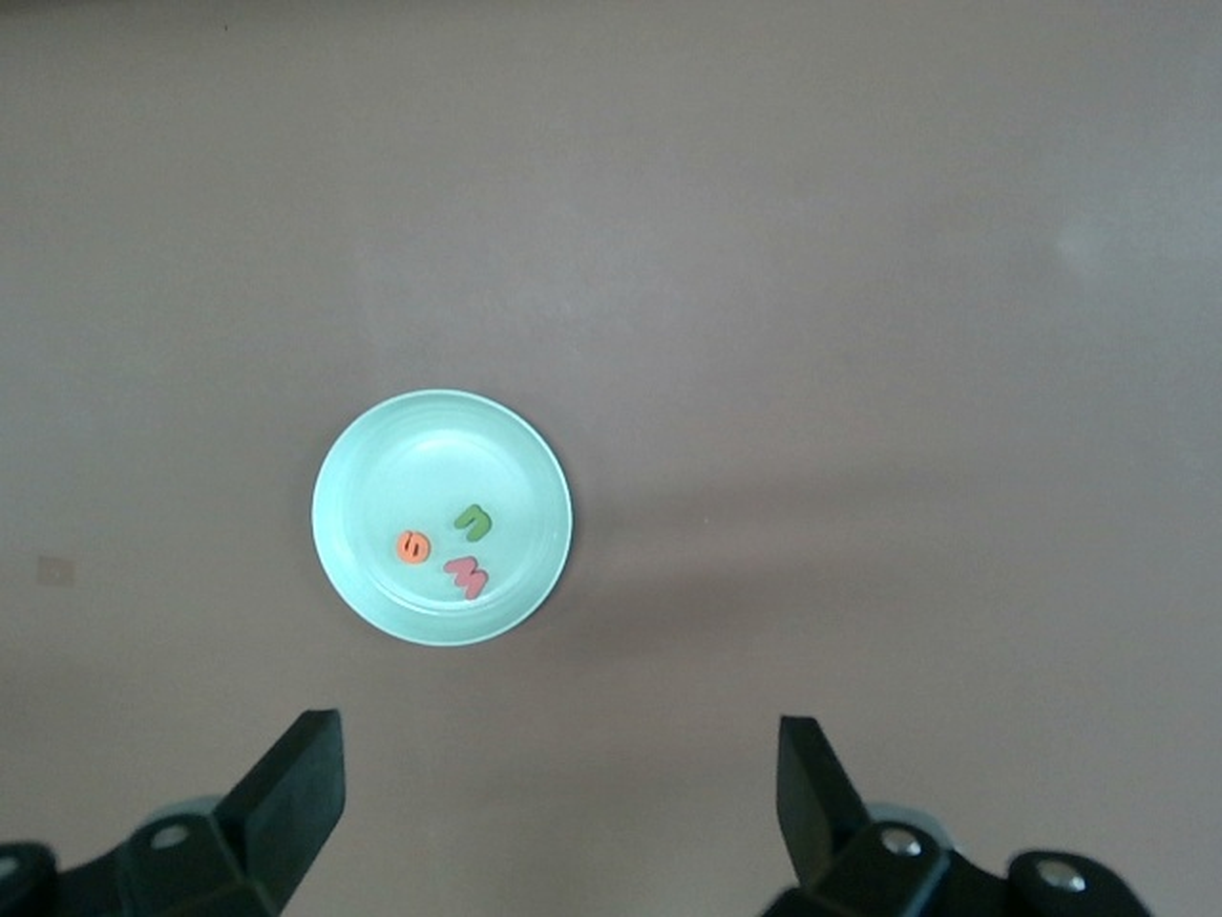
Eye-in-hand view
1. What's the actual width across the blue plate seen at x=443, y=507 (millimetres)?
198mm
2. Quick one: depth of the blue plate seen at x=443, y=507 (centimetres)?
58.4cm
